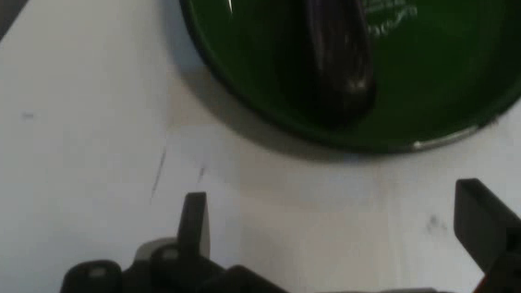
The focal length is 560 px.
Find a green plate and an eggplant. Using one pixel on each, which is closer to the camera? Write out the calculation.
Green plate: pixel (442, 3), depth ≈ 35.3 cm
Eggplant: pixel (337, 25), depth ≈ 30.2 cm
Depths: 30.2 < 35.3
Closer: eggplant
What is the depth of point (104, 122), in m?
0.329
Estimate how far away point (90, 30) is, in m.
0.347
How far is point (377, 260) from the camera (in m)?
0.306
